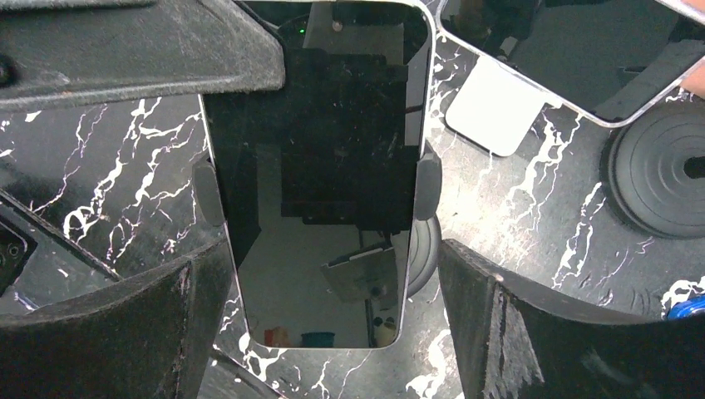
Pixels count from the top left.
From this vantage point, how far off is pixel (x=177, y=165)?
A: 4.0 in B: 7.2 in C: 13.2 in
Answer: C
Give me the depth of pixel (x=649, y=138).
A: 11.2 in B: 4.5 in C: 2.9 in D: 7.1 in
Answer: A
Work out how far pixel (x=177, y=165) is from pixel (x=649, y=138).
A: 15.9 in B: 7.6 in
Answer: A
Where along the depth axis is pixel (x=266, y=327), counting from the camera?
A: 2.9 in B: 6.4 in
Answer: B
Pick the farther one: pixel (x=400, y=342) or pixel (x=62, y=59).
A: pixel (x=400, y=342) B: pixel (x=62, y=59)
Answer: A
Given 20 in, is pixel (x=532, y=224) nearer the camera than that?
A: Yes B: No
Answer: A
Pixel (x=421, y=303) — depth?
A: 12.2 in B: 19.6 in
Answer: A
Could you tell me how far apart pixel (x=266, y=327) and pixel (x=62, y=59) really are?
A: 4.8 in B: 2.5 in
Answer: A
